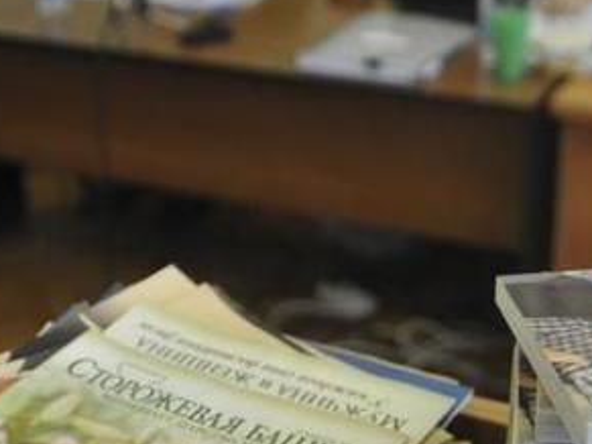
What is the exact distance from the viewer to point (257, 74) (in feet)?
7.24

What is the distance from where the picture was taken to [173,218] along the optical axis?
3262 mm

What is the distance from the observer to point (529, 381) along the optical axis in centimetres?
72

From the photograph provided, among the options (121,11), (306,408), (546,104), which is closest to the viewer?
(306,408)

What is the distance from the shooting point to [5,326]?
277 centimetres

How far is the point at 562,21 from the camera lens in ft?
7.51

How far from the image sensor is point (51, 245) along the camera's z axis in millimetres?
3199

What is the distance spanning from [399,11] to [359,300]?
2.27 ft

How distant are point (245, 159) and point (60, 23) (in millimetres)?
454

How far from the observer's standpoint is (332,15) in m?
2.46

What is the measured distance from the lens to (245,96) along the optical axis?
2426 mm

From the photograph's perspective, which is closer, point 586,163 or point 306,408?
point 306,408

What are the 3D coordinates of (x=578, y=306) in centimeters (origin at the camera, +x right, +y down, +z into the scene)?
(17, 5, 72)

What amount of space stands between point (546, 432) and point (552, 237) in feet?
4.90

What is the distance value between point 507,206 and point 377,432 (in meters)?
1.53

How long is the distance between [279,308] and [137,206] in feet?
2.53

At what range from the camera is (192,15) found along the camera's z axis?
2.47 m

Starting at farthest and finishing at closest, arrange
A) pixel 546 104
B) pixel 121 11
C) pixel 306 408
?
pixel 121 11 > pixel 546 104 > pixel 306 408

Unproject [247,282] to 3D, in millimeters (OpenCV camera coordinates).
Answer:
(-114, 144, 2930)

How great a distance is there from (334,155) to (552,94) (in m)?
0.53

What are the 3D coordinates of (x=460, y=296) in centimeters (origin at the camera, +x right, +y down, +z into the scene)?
(39, 18, 280)

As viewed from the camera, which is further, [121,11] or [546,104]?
[121,11]
